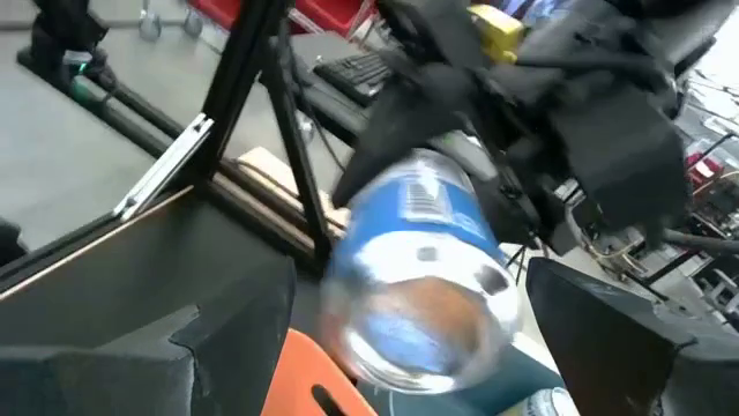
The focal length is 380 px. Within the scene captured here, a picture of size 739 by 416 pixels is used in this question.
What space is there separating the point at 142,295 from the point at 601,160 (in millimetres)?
407

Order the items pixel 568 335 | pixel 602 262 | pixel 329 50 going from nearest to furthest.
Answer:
pixel 568 335 < pixel 329 50 < pixel 602 262

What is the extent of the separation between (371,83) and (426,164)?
83.3 cm

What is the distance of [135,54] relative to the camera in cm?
213.0

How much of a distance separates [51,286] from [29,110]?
1.65 metres

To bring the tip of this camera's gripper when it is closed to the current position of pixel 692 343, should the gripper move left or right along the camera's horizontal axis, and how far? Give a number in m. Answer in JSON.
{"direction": "right", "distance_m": 0.041}

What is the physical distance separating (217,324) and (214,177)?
50.9 cm

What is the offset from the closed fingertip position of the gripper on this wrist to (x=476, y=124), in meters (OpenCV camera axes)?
(0.039, -0.059, 0.070)

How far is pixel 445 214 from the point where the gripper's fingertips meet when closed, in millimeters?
23

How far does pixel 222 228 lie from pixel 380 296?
0.44 metres

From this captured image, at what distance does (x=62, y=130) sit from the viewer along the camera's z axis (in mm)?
1510

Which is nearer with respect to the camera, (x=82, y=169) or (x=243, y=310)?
(x=243, y=310)

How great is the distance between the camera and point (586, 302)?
0.266 ft

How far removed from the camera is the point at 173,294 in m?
0.39

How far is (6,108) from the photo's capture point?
56.66 inches

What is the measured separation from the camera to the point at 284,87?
424mm

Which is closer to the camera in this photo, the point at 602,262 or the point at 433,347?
the point at 433,347

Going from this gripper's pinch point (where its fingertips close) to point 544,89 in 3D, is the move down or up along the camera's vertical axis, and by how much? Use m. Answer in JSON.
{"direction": "up", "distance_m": 0.075}

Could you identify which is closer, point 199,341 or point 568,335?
point 199,341

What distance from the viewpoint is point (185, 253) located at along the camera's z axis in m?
0.44

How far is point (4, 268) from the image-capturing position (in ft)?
1.06

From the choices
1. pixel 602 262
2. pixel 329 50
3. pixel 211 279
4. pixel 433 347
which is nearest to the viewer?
pixel 433 347

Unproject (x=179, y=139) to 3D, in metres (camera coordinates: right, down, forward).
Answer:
(-0.230, -0.084, 0.446)

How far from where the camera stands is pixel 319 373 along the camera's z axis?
0.29 m

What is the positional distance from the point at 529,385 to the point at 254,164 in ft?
1.62

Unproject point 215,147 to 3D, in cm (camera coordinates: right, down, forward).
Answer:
(-20.2, -8.0, 48.0)

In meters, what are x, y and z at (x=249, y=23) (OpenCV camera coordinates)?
(-0.127, -0.192, 0.387)
